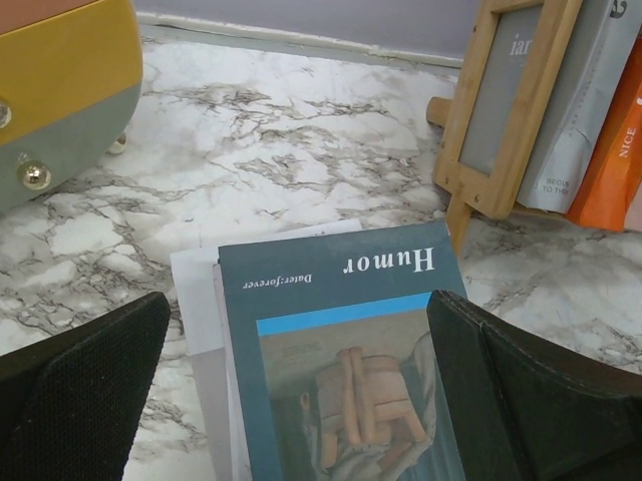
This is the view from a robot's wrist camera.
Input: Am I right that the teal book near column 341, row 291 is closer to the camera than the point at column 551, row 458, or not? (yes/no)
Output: No
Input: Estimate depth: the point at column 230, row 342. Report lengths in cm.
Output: Approx. 27.1 cm
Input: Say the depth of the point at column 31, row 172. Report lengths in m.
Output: Approx. 0.338 m
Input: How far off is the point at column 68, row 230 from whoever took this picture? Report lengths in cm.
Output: Approx. 38.9 cm
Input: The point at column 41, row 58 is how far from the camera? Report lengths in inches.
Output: Approx. 11.0 in
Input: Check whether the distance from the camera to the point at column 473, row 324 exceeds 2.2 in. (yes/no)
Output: Yes
